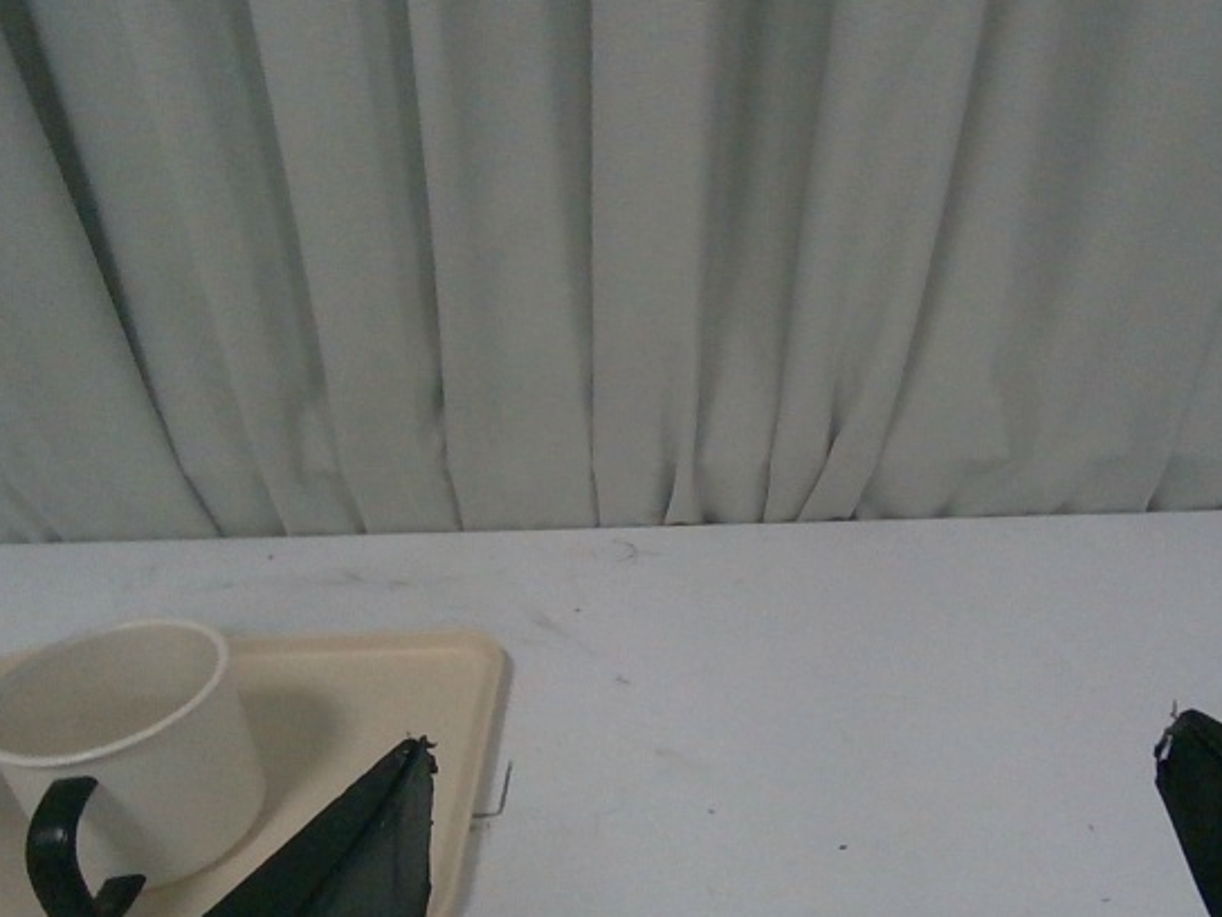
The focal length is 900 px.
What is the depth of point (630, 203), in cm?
51.0
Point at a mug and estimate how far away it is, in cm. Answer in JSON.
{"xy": [124, 747], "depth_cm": 34.4}
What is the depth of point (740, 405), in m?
0.613
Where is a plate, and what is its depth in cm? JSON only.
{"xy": [452, 679], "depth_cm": 51.9}
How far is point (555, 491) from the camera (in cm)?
64.8
